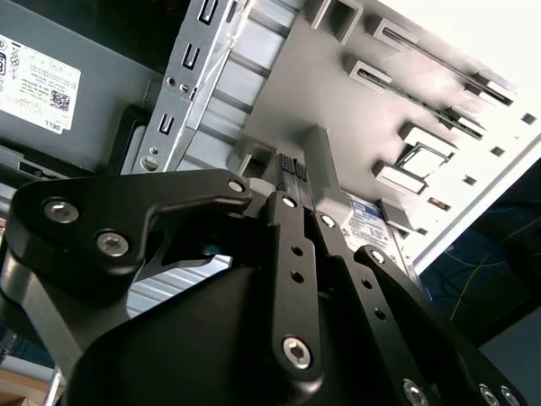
Measured from the camera, the surface at (328, 367) is 2.9 inches away.
The estimated depth of the surface at (407, 242) from the camera is 17.5 inches.
The direct distance between the surface at (99, 294) and the surface at (454, 159) works out to 15.3 inches.
From the lens, the surface at (315, 405) is about 2.5 inches away.
